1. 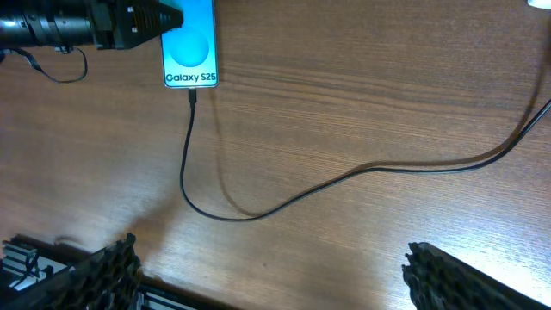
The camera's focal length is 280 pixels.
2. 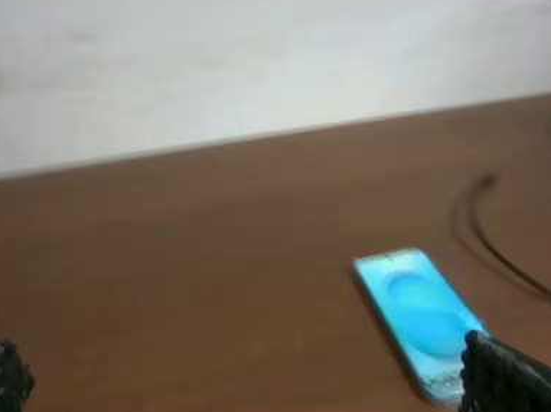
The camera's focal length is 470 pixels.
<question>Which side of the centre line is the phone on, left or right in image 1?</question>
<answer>Left</answer>
